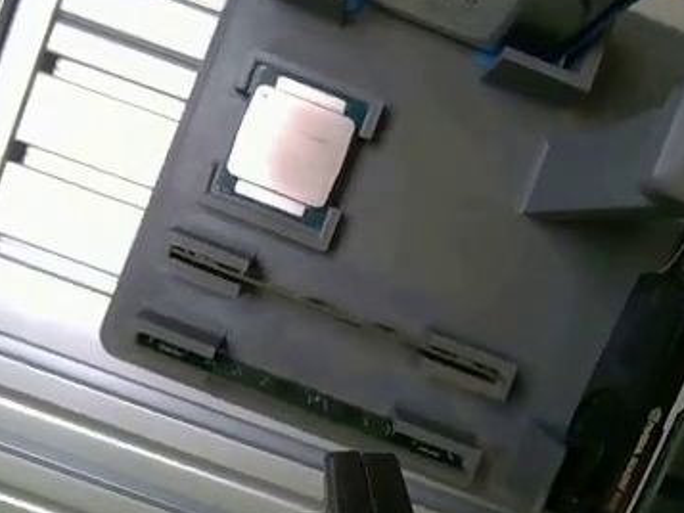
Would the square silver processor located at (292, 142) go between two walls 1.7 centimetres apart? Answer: No.
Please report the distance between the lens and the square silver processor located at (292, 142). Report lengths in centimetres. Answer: 29.3 centimetres.
